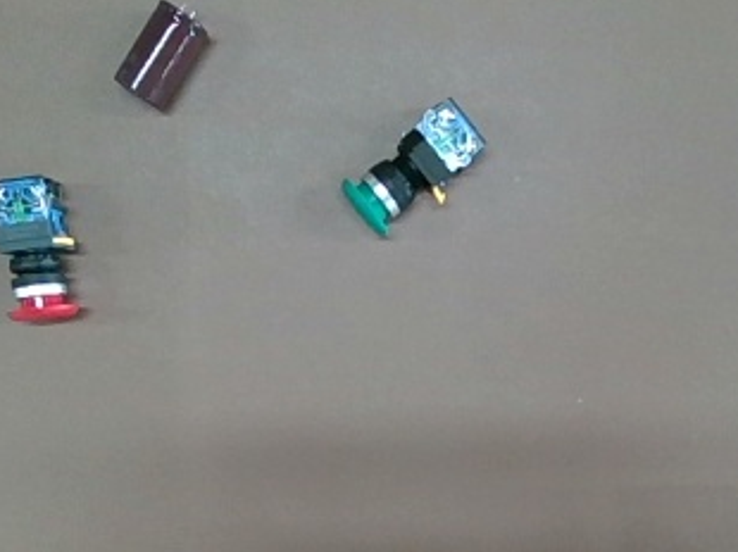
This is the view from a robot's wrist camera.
Q: Would a gripper starting at the left edge of the image have more or less risk of hitting the dark cylindrical capacitor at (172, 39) than one at the right edge?
(A) less (B) more
A: (B) more
Q: With 12 o'clock as straight ahead, which is closer to the direction of the dark cylindrical capacitor for a viewer in front of the camera looking back at it: 3 o'clock or 9 o'clock?
(A) 9 o'clock (B) 3 o'clock
A: (B) 3 o'clock
